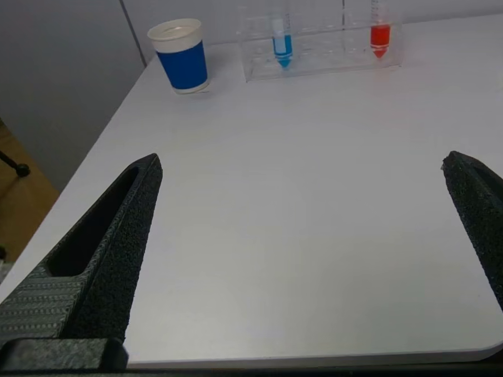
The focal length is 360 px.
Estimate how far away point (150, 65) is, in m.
0.677
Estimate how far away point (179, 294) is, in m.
0.308
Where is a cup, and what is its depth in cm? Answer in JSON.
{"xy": [174, 35], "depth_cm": 54.7}
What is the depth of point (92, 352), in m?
0.060
